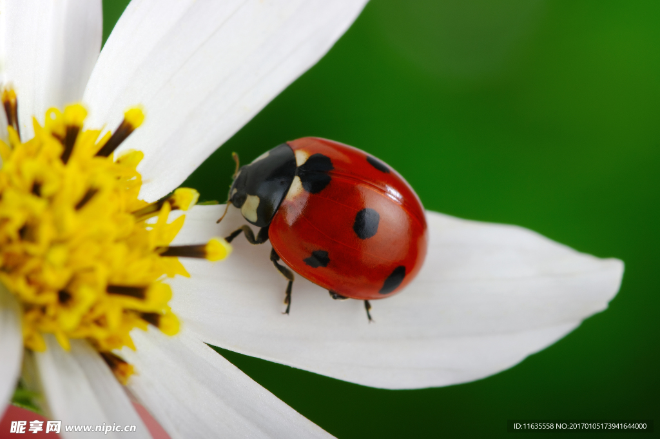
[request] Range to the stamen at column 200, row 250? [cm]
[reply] 3.0
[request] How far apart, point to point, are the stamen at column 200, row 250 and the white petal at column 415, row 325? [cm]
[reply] 0.8
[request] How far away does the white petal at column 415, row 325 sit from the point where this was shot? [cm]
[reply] 3.3
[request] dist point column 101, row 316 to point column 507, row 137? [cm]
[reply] 2.3
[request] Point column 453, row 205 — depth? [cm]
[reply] 4.3
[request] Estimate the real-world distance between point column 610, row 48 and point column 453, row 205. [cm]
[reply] 1.1
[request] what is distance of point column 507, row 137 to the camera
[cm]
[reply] 4.2
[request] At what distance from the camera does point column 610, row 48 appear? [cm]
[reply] 4.3
